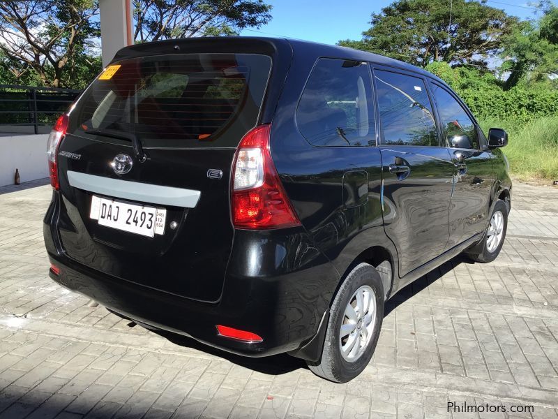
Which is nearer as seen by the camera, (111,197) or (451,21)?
(111,197)

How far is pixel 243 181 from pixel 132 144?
0.68 meters

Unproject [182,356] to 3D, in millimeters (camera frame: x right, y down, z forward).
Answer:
(-609, 925, 3150)

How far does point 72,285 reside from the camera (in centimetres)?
280

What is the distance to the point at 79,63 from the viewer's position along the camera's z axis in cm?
2894

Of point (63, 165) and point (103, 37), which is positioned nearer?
point (63, 165)

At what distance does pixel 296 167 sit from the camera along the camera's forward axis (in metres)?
2.30

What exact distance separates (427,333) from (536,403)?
35.9 inches

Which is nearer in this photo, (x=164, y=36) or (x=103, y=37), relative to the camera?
(x=103, y=37)

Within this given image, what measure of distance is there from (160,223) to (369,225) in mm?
1103

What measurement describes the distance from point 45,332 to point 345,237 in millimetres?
2225

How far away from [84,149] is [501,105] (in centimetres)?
1754

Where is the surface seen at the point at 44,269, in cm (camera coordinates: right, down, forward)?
(-215, 56, 460)

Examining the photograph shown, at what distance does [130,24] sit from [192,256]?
8.02 metres

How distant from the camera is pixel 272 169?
2203 mm

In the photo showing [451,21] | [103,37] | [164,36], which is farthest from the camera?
[451,21]

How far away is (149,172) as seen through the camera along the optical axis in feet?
7.89

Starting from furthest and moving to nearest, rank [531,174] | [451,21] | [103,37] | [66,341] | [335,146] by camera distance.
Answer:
[451,21], [531,174], [103,37], [66,341], [335,146]

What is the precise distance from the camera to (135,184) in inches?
96.1

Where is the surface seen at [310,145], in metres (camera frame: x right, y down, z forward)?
(0.15, -0.31, 2.42)

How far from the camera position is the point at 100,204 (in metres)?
2.60

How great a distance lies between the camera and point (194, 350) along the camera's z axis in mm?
3223

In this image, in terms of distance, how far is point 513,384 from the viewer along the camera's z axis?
2.95 m
